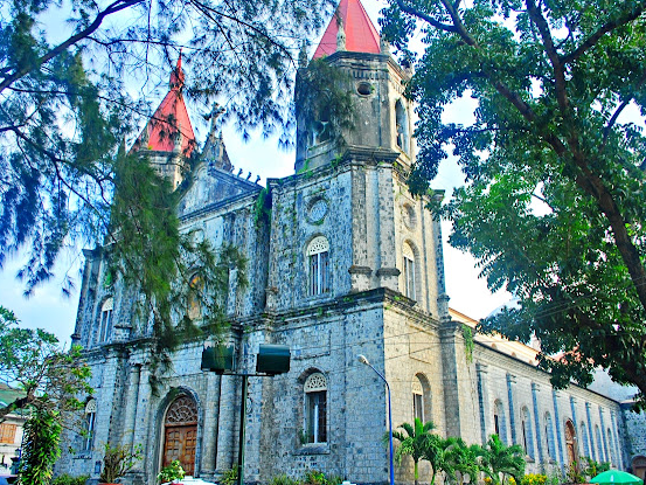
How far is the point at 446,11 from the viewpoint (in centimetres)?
1117

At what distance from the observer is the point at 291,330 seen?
20099 millimetres

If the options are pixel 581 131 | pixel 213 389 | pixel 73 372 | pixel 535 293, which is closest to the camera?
pixel 581 131

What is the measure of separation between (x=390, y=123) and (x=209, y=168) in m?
8.13

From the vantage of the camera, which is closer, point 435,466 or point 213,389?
point 435,466

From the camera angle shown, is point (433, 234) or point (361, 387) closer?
point (361, 387)

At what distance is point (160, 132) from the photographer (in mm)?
9503

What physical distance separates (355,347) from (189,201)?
36.1 feet

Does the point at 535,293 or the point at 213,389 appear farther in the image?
the point at 213,389

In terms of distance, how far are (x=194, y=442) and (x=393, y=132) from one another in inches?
513

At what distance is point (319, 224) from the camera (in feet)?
69.1

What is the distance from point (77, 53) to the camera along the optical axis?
8.71 m

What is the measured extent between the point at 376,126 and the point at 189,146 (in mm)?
13209

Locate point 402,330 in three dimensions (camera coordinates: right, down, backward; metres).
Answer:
(2.46, 2.72, -18.80)

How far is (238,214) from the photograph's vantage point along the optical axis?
923 inches

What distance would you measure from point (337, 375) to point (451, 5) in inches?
448

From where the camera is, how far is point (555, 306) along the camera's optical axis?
1343cm

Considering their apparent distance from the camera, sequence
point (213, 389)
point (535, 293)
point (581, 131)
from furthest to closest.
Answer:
point (213, 389), point (535, 293), point (581, 131)

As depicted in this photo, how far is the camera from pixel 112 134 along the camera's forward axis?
8557mm

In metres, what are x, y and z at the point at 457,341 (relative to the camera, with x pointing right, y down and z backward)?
(4.68, 3.46, -21.13)

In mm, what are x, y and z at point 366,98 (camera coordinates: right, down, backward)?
(1575, -5240, -22068)

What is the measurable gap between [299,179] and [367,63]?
5032 millimetres

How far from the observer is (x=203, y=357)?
8305mm
